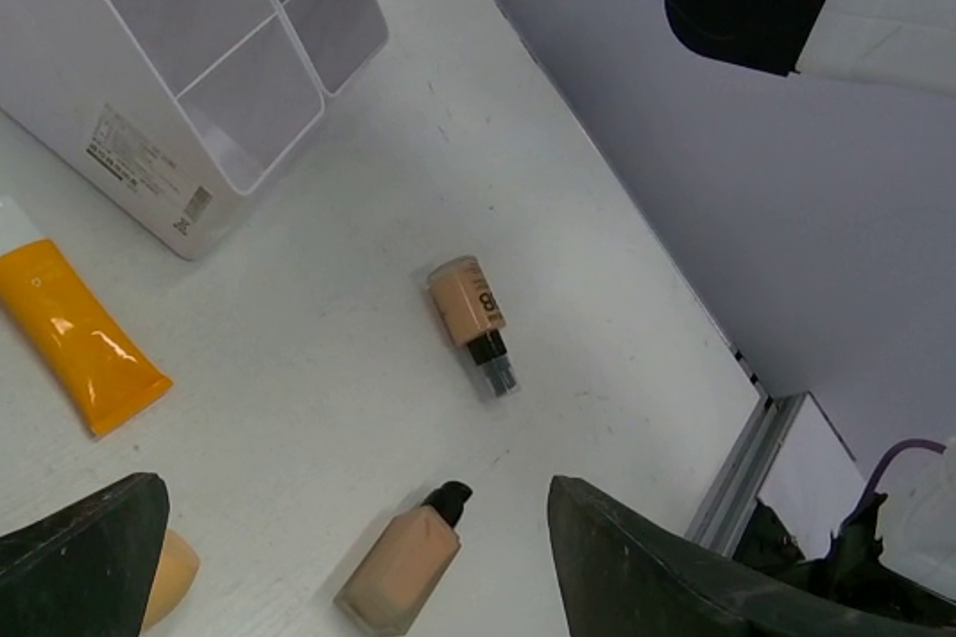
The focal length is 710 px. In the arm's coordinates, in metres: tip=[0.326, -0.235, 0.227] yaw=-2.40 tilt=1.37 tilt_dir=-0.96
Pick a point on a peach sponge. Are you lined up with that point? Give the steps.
Peach sponge: at (170, 577)
Where the gripper would land if lowered straight down: (111, 623)
Error right in the picture ≈ 0.013 m
Error up in the picture ≈ 0.016 m
Picture right, in the arm's axes = (cos(yaw), sin(yaw)) = (cos(-2.40), sin(-2.40)) = (-0.737, -0.675)
Picture up, in the arm's axes = (-sin(yaw), cos(yaw)) = (0.675, -0.737)
Move = error right × picture right + error up × picture up = 0.013 × (-0.737, -0.675) + 0.016 × (0.675, -0.737) = (0.001, -0.021) m
Goal = tip + move = (0.326, -0.235) + (0.001, -0.021) = (0.327, -0.256) m
Length of the move = √(0.001² + (-0.021)²) = 0.021 m
Lined up (within 0.02 m)? 0.021 ≥ 0.02, so no
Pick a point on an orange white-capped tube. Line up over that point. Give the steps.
Orange white-capped tube: at (70, 333)
Where the gripper would land if lowered straight down: (111, 623)
Error right in the picture ≈ -0.045 m
Error up in the picture ≈ 0.121 m
Picture right, in the arm's axes = (cos(yaw), sin(yaw)) = (cos(-2.40), sin(-2.40)) = (-0.737, -0.675)
Picture up, in the arm's axes = (-sin(yaw), cos(yaw)) = (0.675, -0.737)
Move = error right × picture right + error up × picture up = -0.045 × (-0.737, -0.675) + 0.121 × (0.675, -0.737) = (0.115, -0.059) m
Goal = tip + move = (0.326, -0.235) + (0.115, -0.059) = (0.441, -0.294) m
Length of the move = √(0.115² + (-0.059)²) = 0.129 m
Lined up before moving (within 0.02 m)? 0.129 ≥ 0.02, so no
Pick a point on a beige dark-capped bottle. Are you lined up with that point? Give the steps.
Beige dark-capped bottle: at (407, 564)
Where the gripper would land if lowered straight down: (111, 623)
Error right in the picture ≈ 0.136 m
Error up in the picture ≈ 0.039 m
Picture right, in the arm's axes = (cos(yaw), sin(yaw)) = (cos(-2.40), sin(-2.40)) = (-0.737, -0.675)
Picture up, in the arm's axes = (-sin(yaw), cos(yaw)) = (0.675, -0.737)
Move = error right × picture right + error up × picture up = 0.136 × (-0.737, -0.675) + 0.039 × (0.675, -0.737) = (-0.074, -0.121) m
Goal = tip + move = (0.326, -0.235) + (-0.074, -0.121) = (0.252, -0.356) m
Length of the move = √((-0.074)² + (-0.121)²) = 0.142 m
Lined up (within 0.02 m)? 0.142 ≥ 0.02, so no
